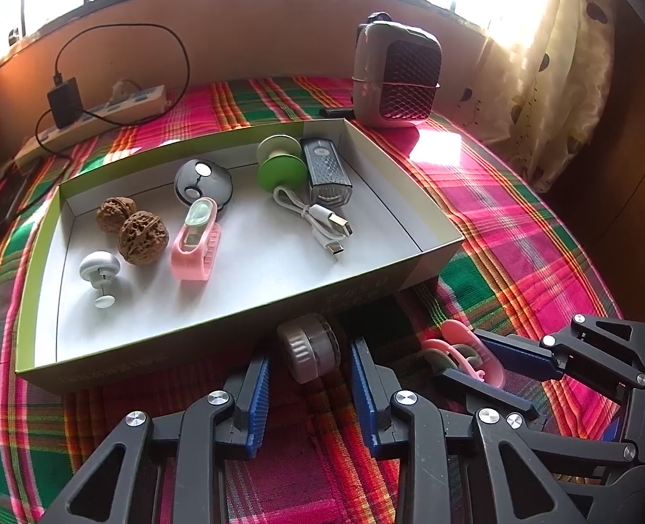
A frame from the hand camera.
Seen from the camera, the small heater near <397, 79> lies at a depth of 243 millimetres.
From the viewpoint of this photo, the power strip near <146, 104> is 264 millimetres away.
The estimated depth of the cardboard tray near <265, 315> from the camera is 106 millimetres.
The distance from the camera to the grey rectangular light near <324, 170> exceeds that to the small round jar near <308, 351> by 79 millimetres.
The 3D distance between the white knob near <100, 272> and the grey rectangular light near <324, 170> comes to 151 millimetres.
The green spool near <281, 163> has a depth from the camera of 171 millimetres.
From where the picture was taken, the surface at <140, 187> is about 174 millimetres away.
